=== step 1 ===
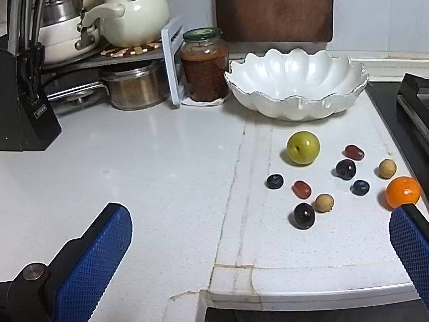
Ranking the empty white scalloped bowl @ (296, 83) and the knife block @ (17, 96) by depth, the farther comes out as the empty white scalloped bowl.
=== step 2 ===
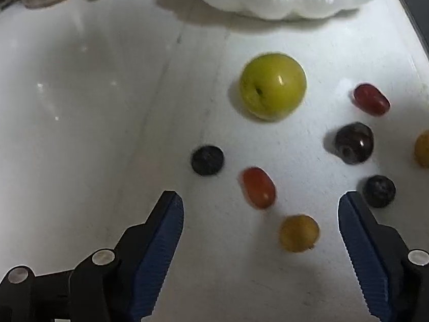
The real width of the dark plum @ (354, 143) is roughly 2.8 cm.
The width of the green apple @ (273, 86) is 4.6 cm.
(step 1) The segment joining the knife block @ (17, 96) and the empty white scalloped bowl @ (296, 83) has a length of 59.1 cm.
